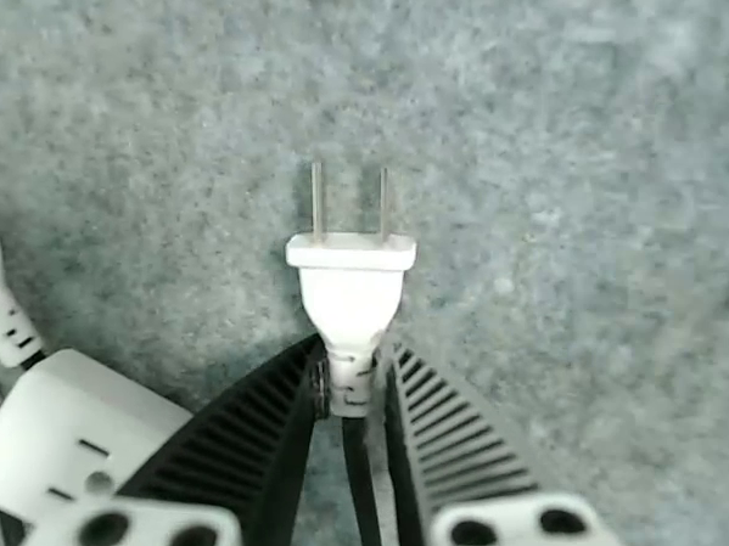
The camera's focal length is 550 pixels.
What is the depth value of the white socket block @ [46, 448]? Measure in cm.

11.9 centimeters

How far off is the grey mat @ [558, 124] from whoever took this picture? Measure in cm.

11.4 centimeters

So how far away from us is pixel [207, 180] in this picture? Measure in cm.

12.6 centimeters

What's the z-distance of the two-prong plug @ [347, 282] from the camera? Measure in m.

0.115 meters

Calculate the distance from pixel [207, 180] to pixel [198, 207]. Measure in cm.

0.7 centimeters

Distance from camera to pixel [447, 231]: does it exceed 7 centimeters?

yes

